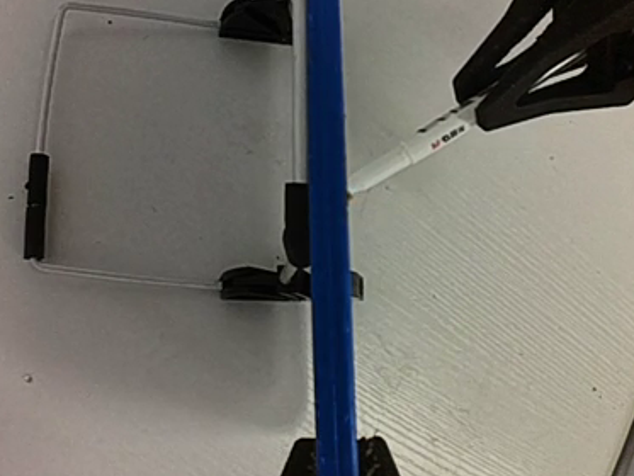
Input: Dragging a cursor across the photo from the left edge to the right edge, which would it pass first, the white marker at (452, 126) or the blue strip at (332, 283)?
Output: the blue strip
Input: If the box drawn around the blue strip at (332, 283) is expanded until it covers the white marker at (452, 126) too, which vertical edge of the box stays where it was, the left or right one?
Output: left
